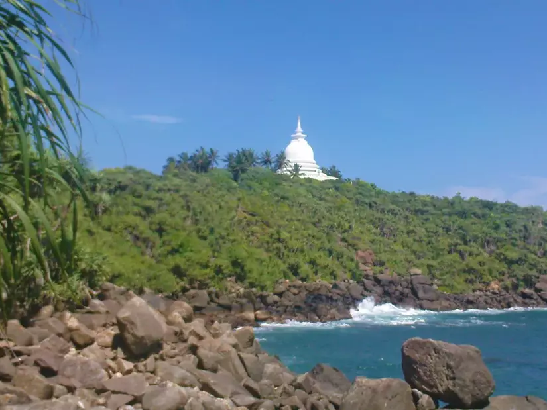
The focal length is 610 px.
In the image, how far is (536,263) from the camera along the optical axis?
52.4 m

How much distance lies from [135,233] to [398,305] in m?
19.2

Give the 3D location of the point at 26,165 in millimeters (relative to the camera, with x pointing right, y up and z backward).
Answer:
(-1396, 225, -3507)

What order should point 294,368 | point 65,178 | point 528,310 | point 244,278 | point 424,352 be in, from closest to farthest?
point 65,178 → point 424,352 → point 294,368 → point 244,278 → point 528,310

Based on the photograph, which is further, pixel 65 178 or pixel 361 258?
pixel 361 258

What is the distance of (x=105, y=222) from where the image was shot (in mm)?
35657

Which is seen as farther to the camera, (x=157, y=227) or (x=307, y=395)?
(x=157, y=227)

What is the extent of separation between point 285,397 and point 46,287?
204 inches

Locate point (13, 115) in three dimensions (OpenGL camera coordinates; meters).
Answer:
(-1.87, 0.64, -4.48)

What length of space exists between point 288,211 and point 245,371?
119 ft

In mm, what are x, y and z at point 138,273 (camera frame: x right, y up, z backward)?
(-6805, -3456, -31263)

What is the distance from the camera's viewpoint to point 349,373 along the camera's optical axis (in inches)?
810

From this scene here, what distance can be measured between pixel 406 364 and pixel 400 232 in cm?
4289

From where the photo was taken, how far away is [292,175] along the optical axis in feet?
217

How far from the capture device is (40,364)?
10085 millimetres

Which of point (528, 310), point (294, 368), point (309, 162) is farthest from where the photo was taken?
point (309, 162)

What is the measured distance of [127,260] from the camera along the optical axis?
105ft

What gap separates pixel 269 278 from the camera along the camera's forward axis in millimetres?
37458

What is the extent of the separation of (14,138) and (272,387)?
27.7ft

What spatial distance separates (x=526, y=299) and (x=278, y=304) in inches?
936

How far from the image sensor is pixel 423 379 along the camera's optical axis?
12.5 metres

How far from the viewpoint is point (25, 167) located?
349cm

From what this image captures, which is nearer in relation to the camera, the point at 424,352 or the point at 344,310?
the point at 424,352
